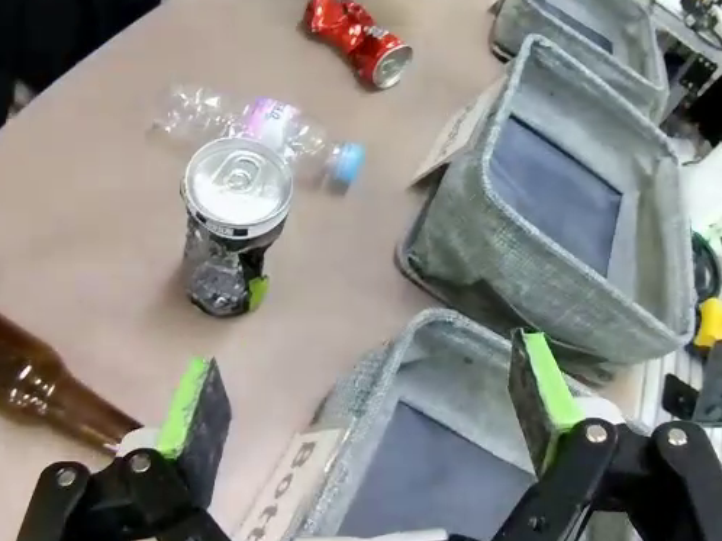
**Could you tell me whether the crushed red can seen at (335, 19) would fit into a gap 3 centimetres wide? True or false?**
False.

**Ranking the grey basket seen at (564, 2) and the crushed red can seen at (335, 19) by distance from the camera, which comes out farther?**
The grey basket.

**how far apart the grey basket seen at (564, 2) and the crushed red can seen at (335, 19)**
46.9 centimetres.

